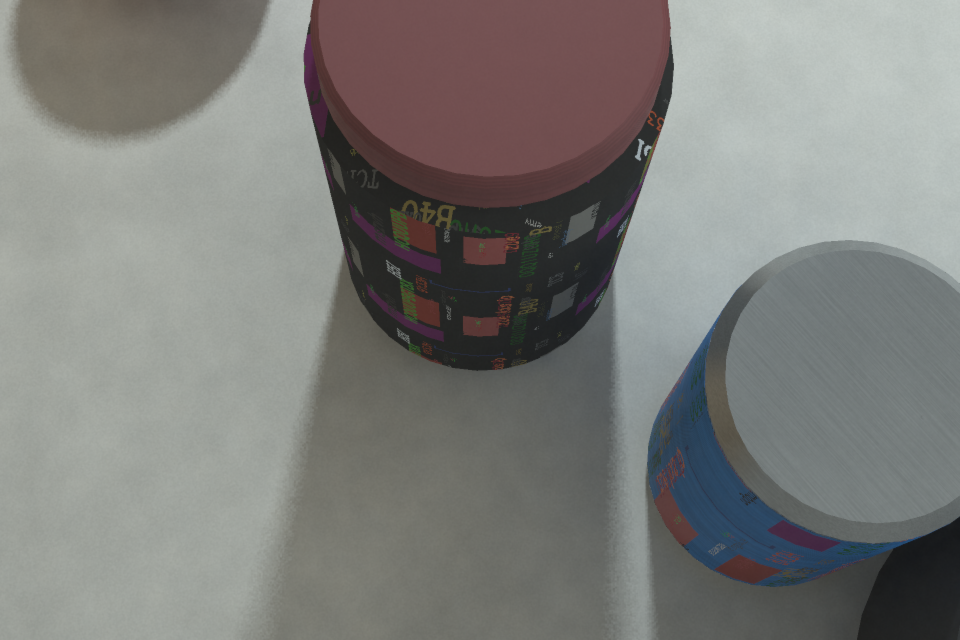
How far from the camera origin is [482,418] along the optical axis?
420 mm

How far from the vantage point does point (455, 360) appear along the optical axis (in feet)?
1.344

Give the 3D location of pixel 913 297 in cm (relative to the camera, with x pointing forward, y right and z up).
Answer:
(31.8, 10.4, 0.5)

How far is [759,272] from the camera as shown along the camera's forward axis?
0.322m

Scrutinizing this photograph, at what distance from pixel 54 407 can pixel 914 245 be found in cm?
28.3

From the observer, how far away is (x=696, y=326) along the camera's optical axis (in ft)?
1.411

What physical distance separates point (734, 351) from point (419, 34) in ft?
0.340

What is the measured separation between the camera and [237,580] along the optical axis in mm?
404

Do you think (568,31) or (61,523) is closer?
(568,31)

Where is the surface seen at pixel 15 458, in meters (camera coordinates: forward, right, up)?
(0.414, -0.145, -0.043)

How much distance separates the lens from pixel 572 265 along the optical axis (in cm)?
34.1

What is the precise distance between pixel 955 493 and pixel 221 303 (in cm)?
23.4

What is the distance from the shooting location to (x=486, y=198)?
29.0 centimetres

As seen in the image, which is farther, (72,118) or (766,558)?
(72,118)

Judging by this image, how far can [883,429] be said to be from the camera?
0.308 metres

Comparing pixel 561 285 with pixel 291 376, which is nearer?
pixel 561 285

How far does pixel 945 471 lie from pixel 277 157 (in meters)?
0.241
